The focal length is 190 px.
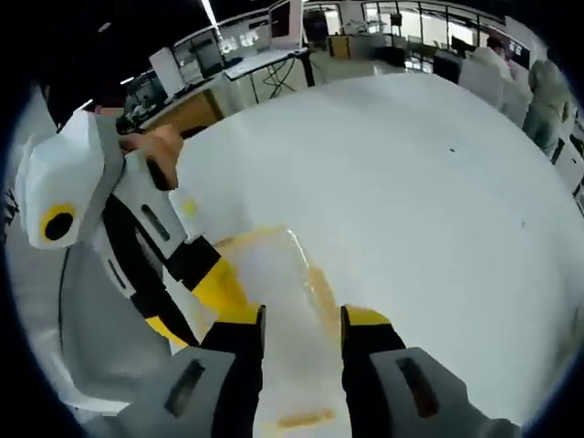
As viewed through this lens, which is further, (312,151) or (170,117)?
(170,117)

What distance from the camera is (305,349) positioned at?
0.175 meters

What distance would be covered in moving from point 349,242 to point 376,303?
0.082 metres

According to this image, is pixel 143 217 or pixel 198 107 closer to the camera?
pixel 143 217

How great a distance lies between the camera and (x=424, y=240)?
210mm

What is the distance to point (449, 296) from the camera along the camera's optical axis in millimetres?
165

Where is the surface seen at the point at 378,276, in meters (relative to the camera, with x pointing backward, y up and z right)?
(-0.202, -0.063, 0.091)

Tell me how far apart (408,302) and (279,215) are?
0.670 feet

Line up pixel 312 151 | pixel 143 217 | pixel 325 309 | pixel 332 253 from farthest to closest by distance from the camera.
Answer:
pixel 312 151 > pixel 332 253 > pixel 325 309 > pixel 143 217

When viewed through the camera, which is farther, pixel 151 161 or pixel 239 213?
pixel 239 213

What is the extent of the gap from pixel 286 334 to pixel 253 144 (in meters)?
0.377

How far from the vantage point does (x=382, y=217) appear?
0.790ft

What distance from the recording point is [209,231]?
0.949 feet

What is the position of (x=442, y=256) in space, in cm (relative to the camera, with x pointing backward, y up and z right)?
(-19.3, -4.4, 18.1)

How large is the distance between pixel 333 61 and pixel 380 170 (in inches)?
183.65

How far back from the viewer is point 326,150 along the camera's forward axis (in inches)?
13.30

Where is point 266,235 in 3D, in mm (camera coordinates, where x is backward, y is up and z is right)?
(-262, -19, -44)

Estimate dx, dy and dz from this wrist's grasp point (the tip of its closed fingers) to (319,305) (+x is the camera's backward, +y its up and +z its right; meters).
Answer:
(-0.072, -0.037, 0.012)

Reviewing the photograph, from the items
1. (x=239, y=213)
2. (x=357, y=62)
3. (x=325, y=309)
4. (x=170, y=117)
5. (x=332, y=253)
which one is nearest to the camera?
(x=325, y=309)

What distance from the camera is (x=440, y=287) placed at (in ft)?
0.571

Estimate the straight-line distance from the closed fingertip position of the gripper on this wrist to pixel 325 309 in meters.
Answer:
0.081

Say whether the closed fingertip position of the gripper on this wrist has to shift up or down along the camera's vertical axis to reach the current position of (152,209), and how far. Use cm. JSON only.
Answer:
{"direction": "up", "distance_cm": 6.2}

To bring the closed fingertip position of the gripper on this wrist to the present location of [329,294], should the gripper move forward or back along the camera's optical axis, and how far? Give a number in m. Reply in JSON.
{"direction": "forward", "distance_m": 0.076}

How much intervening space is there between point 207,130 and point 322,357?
65.6 centimetres

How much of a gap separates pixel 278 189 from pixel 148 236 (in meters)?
0.236

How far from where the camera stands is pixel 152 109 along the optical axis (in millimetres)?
1525

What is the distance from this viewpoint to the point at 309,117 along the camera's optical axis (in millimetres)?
423
